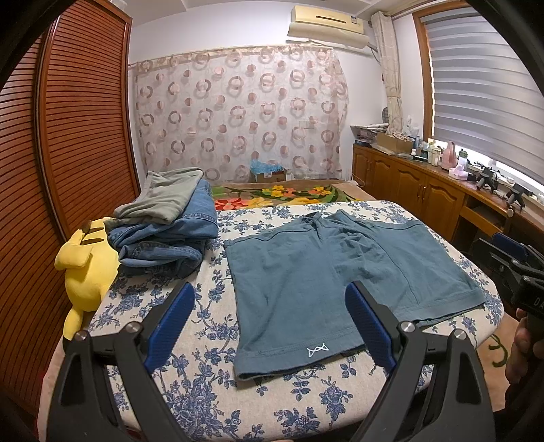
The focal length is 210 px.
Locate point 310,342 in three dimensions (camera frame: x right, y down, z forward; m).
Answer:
(0.044, 0.128, 0.202)

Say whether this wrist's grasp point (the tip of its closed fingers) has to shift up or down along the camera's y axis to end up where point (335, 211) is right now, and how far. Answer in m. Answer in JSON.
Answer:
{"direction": "up", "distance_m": 0.071}

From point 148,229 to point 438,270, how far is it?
1.597ft

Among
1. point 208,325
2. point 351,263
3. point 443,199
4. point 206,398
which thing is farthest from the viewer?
point 443,199

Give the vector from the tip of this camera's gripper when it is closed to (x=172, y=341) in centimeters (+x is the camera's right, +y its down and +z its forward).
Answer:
(-4.4, 1.8, -5.3)

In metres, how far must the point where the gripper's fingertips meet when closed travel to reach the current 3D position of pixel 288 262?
0.198

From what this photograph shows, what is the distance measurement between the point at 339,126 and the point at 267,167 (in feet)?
3.058

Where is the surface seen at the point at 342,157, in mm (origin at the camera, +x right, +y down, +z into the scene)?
(843, -793, 2246)

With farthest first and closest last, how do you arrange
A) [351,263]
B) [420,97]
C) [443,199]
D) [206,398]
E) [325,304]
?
[420,97] > [443,199] > [351,263] > [325,304] > [206,398]

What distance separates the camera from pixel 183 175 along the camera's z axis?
422 mm

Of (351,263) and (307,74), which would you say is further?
(307,74)

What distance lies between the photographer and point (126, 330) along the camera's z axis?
0.061 meters

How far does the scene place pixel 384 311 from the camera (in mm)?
78

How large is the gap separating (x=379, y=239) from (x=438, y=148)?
5.513 ft

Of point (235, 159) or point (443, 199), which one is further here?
point (235, 159)

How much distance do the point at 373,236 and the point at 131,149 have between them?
139.4cm

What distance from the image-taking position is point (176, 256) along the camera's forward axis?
11.15 inches

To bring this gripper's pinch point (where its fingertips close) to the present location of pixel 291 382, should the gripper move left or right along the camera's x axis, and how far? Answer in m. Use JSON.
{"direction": "right", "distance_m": 0.022}

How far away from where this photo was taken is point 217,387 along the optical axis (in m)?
0.160

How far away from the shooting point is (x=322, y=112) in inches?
76.72

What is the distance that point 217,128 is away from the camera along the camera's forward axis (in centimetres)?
192.4

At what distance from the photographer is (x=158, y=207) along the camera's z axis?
0.933 ft

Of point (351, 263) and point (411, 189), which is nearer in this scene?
point (351, 263)

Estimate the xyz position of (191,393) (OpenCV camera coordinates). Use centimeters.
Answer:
(-7.9, 16.8, 14.9)

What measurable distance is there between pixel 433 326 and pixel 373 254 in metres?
0.167

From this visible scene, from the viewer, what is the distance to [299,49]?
5.222 ft

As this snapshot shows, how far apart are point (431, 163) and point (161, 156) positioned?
2.638 meters
